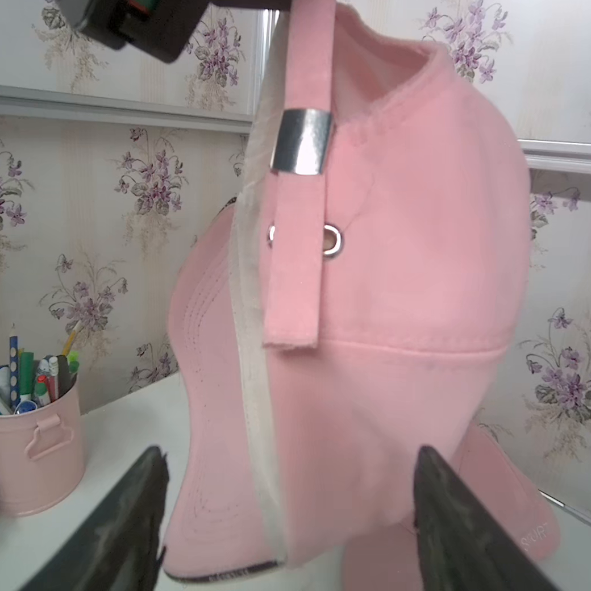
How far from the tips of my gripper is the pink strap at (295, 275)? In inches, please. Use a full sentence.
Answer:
Distance from the claw tips to the pink strap at (295, 275) is estimated at 2.0 inches.
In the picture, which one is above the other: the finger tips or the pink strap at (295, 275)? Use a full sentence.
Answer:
The pink strap at (295, 275) appears above the finger tips in the picture.
